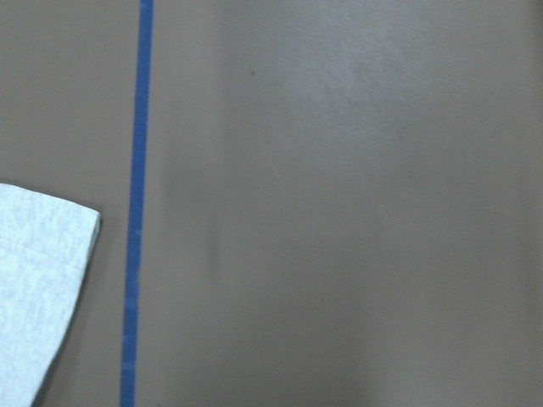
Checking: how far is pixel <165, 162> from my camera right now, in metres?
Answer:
0.261 m
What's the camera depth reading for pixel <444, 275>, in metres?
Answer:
0.232 m
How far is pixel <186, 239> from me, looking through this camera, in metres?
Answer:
0.254 m
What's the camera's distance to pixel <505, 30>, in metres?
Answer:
0.242 m
